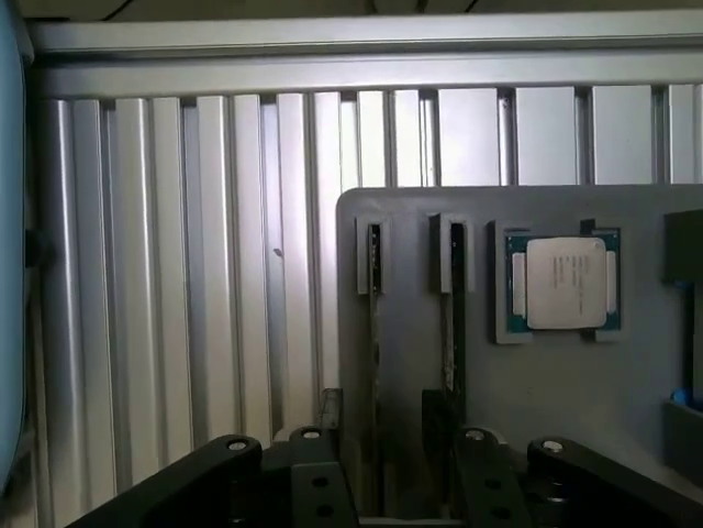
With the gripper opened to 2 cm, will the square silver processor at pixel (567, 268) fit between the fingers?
nope
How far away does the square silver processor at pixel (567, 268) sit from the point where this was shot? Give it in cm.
Roughly 19.7 cm.
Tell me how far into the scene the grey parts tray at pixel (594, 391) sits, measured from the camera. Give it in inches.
I'd say 8.4 in.
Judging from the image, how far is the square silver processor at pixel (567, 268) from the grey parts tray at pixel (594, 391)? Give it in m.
It's about 0.066 m.
